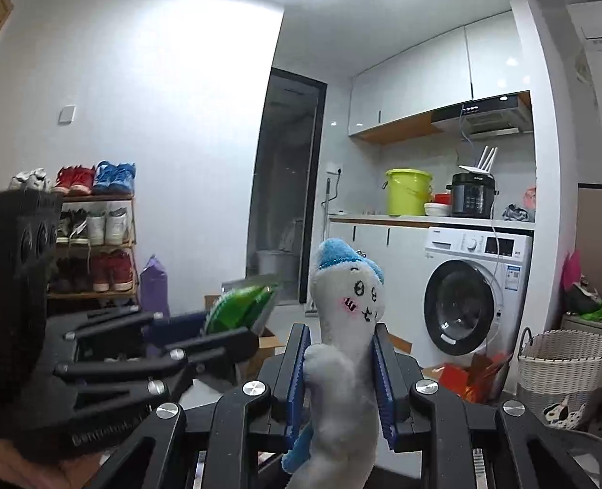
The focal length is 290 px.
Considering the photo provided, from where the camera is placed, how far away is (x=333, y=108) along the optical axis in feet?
8.09

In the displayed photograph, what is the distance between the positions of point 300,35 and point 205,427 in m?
2.58

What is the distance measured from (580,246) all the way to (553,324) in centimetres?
54.5

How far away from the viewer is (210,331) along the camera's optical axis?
0.17m

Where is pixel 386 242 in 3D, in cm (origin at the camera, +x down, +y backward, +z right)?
(-1.5, -190.1, 57.2)

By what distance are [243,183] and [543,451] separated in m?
1.63

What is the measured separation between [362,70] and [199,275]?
2278 millimetres

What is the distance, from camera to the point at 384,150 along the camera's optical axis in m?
2.62

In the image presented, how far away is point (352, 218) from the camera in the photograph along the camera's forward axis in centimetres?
226.7

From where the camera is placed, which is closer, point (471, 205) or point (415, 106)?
point (471, 205)

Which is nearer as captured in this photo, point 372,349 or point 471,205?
point 372,349

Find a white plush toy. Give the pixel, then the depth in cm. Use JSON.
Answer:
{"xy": [343, 360], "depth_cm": 9.5}

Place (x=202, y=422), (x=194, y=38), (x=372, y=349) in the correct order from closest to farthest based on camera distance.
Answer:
(x=202, y=422) → (x=372, y=349) → (x=194, y=38)

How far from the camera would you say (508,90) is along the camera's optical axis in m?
1.16

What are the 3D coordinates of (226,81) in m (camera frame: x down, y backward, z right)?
(-0.933, -1.455, -0.454)

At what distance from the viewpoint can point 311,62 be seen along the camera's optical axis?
91.48 inches

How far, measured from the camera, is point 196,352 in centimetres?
13.3

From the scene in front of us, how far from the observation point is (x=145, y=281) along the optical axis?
1.14 m
